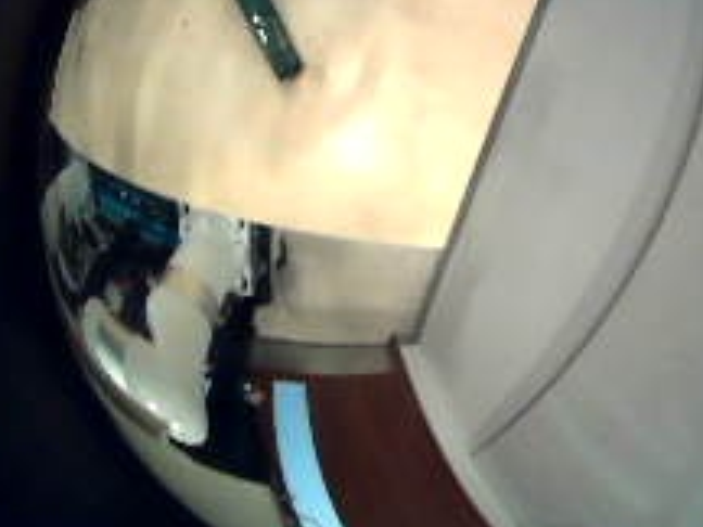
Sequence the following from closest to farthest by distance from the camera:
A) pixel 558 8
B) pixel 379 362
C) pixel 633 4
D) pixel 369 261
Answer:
pixel 633 4, pixel 558 8, pixel 369 261, pixel 379 362

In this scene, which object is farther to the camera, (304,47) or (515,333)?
(515,333)

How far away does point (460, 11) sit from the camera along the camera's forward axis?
0.18m

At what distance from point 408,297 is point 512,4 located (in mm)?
1478

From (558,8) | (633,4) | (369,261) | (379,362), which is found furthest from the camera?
(379,362)

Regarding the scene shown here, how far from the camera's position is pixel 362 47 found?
0.748 ft

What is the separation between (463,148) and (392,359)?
1.64m

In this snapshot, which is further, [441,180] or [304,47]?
[441,180]

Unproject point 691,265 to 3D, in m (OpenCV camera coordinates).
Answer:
(0.632, 0.098, 0.181)

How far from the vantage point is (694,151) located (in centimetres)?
11.2

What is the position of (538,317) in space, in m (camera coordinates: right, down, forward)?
(0.564, 0.224, 0.664)

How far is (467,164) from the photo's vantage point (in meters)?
0.32

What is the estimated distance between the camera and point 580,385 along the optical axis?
50.4cm

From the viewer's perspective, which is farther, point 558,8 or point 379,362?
point 379,362

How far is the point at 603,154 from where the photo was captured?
1.154ft

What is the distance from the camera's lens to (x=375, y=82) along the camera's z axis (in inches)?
10.03

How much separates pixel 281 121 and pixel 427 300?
4.451 feet

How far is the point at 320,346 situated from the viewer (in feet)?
5.82

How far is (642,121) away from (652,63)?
0.18 metres

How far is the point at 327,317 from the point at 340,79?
143.6 centimetres

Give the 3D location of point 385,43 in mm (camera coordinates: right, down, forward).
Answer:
(13, -255, 223)

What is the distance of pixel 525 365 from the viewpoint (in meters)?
0.74

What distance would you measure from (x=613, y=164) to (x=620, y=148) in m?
0.05
